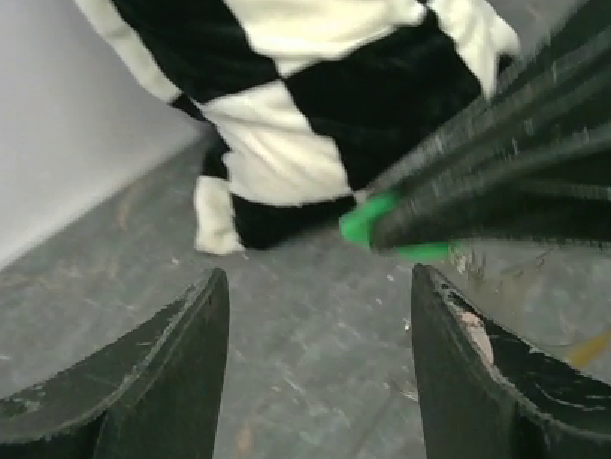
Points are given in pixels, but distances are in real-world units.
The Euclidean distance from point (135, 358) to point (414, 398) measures 46.5 cm.
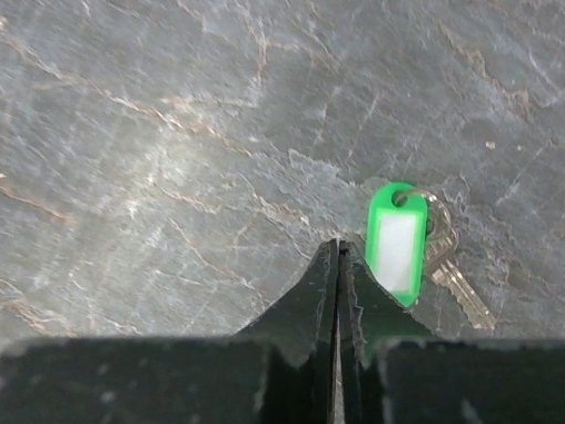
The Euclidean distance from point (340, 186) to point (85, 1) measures 11.7 cm.
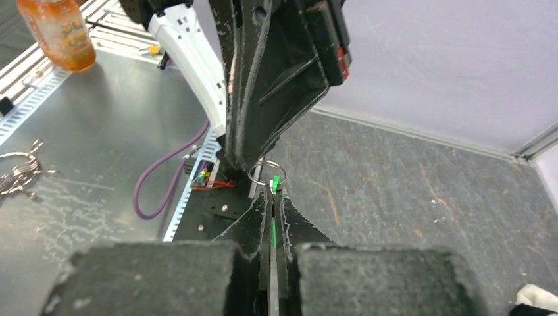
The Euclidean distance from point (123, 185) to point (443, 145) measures 74.0 cm.
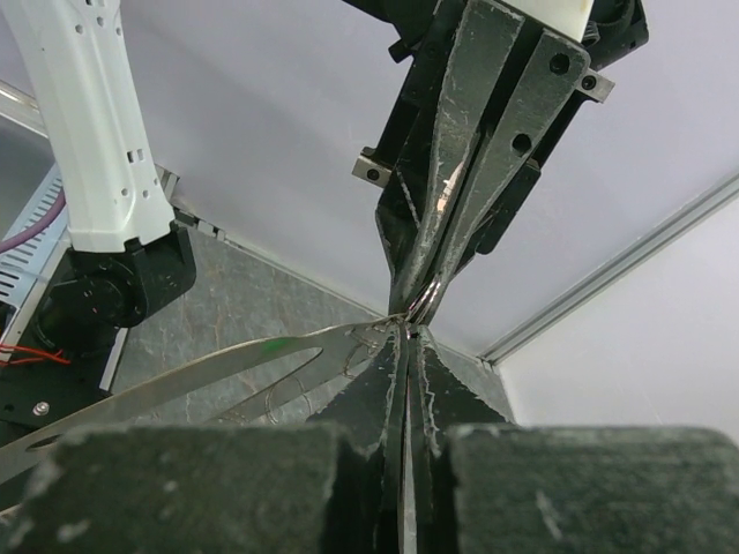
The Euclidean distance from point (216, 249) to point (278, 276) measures 9.8 cm.
